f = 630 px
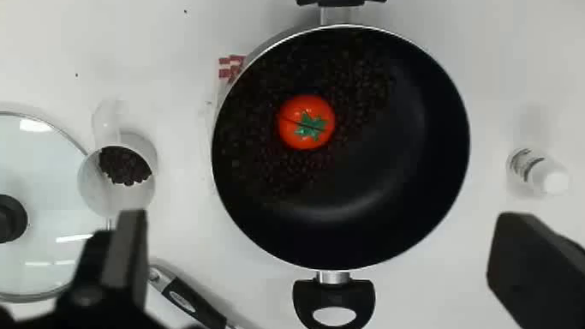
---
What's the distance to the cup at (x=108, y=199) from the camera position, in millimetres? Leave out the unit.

681

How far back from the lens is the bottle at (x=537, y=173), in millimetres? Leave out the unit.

676

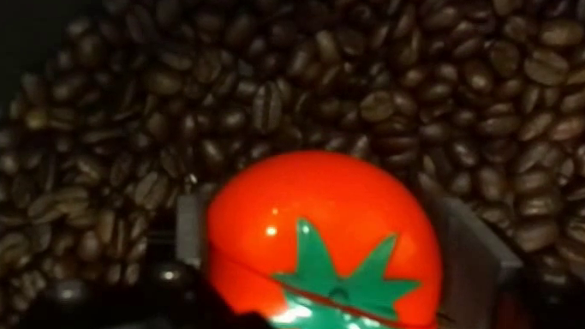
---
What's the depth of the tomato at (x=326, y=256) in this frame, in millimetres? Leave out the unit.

148

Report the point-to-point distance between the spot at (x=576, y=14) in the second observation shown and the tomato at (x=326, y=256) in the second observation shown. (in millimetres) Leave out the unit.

90

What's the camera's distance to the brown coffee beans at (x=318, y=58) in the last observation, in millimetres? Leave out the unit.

176

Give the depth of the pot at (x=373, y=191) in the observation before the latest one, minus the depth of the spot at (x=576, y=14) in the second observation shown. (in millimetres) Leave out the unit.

545

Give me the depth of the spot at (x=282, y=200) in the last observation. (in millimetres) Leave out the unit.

150

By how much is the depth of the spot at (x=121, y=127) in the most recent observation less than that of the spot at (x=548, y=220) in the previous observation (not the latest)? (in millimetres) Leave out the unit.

594

